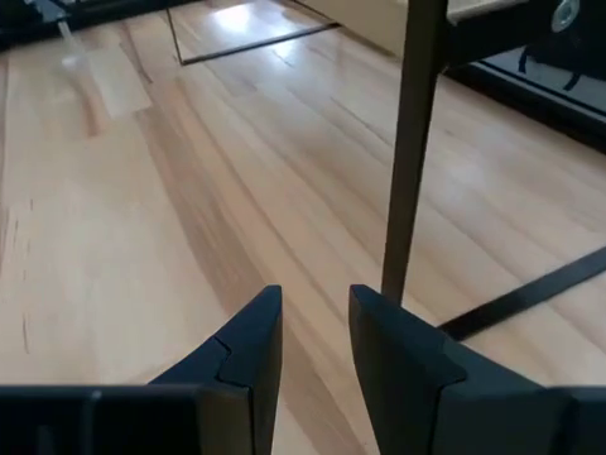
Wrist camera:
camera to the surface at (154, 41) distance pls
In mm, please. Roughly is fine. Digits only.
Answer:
514
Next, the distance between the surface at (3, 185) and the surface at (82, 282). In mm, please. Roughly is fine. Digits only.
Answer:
145
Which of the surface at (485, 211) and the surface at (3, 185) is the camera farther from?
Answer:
surface at (3, 185)
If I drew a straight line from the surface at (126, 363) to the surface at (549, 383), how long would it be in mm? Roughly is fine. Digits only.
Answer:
192
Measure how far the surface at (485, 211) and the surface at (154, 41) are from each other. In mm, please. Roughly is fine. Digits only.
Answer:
456
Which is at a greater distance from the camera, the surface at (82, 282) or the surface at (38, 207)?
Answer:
surface at (38, 207)
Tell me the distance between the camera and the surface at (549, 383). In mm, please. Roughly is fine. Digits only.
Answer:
181
